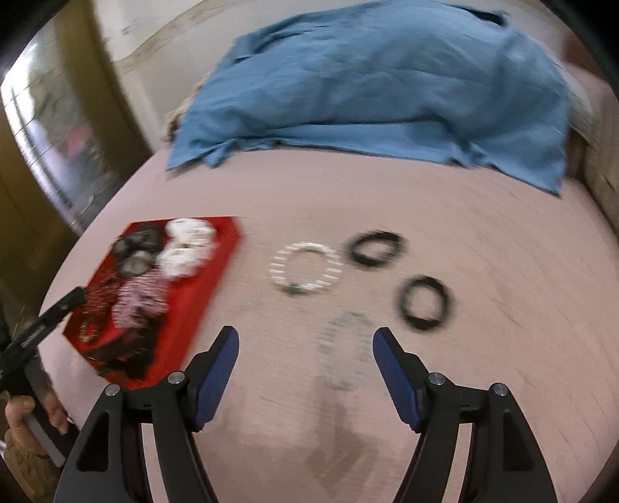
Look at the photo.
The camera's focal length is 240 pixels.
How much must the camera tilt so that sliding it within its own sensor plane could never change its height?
43°
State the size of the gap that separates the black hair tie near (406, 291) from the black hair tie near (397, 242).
2.8 cm
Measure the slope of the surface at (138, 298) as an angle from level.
7°
